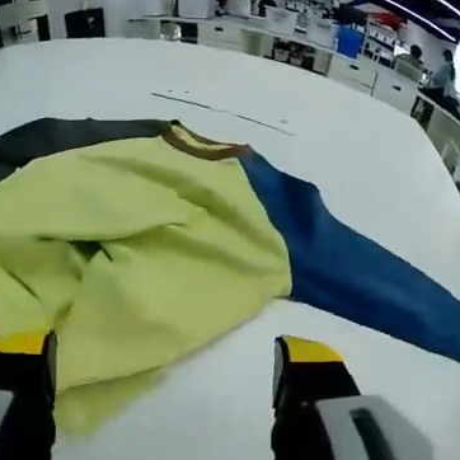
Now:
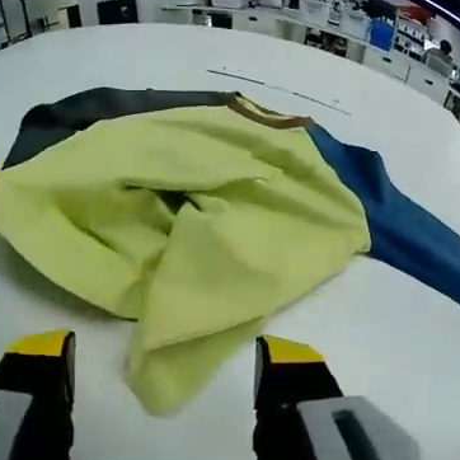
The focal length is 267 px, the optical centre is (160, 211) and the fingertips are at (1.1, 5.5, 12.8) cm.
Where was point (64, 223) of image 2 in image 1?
out of view
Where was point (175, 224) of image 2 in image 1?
[84, 276]
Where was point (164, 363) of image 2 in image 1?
[78, 400]
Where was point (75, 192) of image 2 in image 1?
[4, 240]
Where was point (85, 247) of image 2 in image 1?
[11, 294]
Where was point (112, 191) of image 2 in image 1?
[30, 242]
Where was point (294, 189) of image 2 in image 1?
[212, 232]
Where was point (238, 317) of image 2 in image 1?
[138, 365]
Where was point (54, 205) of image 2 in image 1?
out of view
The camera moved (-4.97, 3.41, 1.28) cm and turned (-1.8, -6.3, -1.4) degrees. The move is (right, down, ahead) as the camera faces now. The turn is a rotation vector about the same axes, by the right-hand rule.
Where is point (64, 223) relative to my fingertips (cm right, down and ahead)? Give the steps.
Same point in image 1: out of view, so can't triangulate
Depth ≈ 19.6 cm
Right of the camera ≈ -7.4 cm
Down from the camera ≈ 0.9 cm
Offset = (right, down, depth) - fingertips = (-7.4, 0.9, 19.6) - (1.1, 5.5, 12.8) = (-8.5, -4.6, 6.8) cm
Would closing now pinch that exact spot? no
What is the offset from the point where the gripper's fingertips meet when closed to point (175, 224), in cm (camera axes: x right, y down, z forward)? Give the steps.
Same point in image 1: (84, 276)
Lens distortion: too large to triangulate
Depth ≈ 20.4 cm
Right of the camera = (x - centre x) * depth / focal length = (175 - 160) * 20.4 / 267 = 1.1 cm
Down from the camera = (y - centre y) * depth / focal length = (224 - 211) * 20.4 / 267 = 1.0 cm
Offset = (right, down, depth) - fingertips = (1.1, 1.0, 20.4) - (1.1, 5.5, 12.8) = (0.0, -4.5, 7.6) cm
Would closing now pinch that exact spot? no
